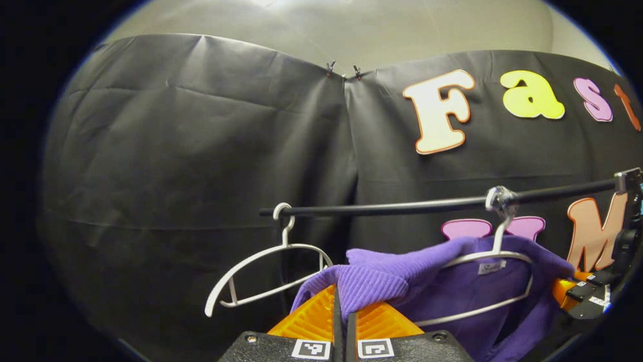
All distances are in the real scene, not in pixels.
Say how far pixel (442,136) is from pixel (316,300). A rough figure will do.
63 cm
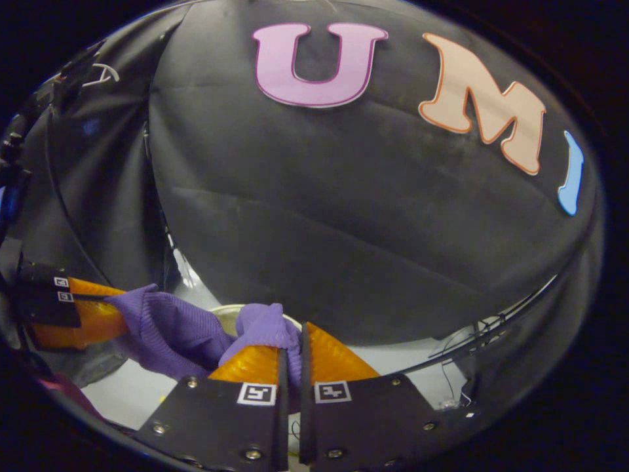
Say how far pixel (414,324) is from pixel (128,206). A rough figure will do.
107 cm
